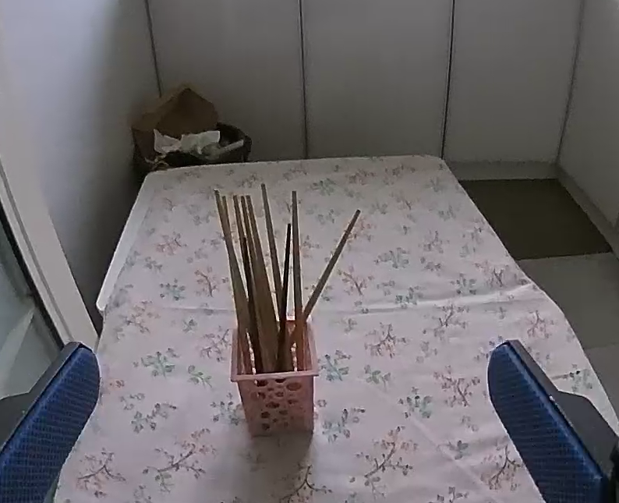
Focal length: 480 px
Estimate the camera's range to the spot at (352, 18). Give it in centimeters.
The spot at (352, 18) sits about 111.7 cm away.
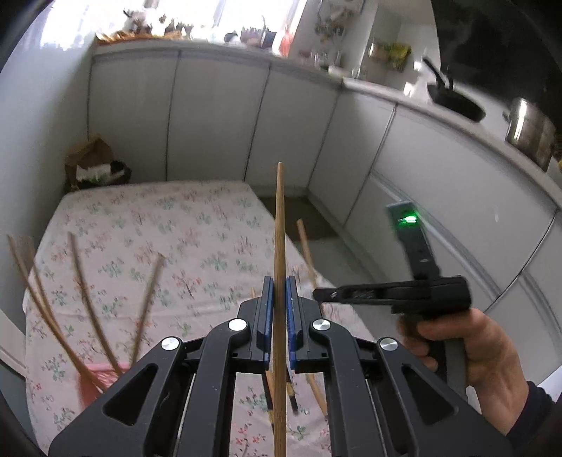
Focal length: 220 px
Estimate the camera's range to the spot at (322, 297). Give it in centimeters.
The spot at (322, 297) sits about 24.0 cm away.
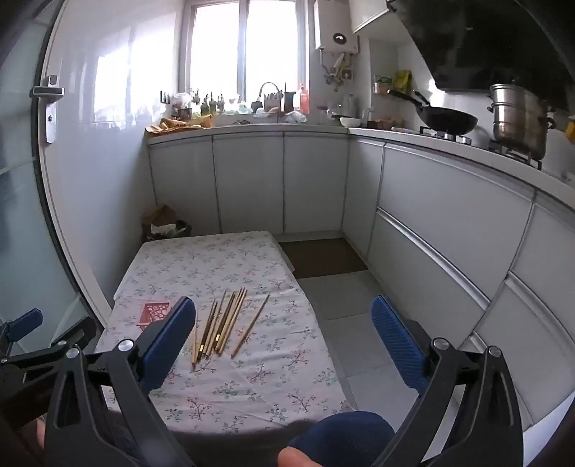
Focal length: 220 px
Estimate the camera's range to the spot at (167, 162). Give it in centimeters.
The spot at (167, 162) sits about 110.9 cm away.
